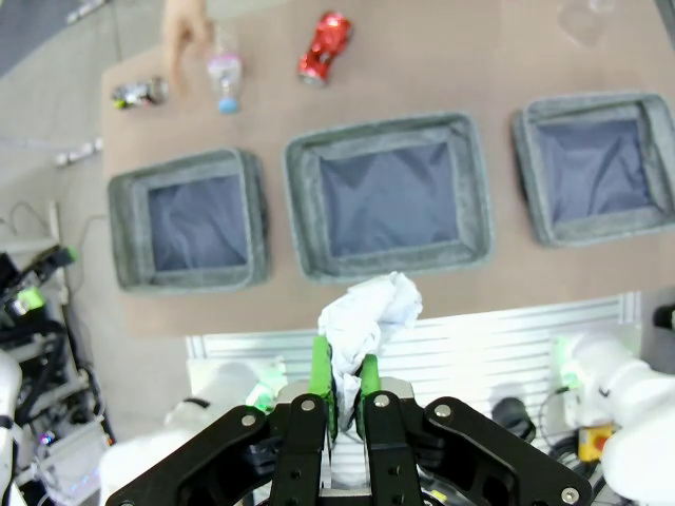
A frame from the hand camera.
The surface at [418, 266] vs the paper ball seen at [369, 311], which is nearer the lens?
The paper ball seen at [369, 311].
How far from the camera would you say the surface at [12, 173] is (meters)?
Around 1.894 meters.
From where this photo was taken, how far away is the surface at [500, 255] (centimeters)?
Around 58.2 centimeters.
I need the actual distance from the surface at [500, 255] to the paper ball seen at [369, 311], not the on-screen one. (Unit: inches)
Around 20.3 inches.
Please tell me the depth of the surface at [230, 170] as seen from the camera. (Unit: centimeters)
Around 64.4 centimeters.
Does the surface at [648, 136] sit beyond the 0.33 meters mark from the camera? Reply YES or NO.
YES.
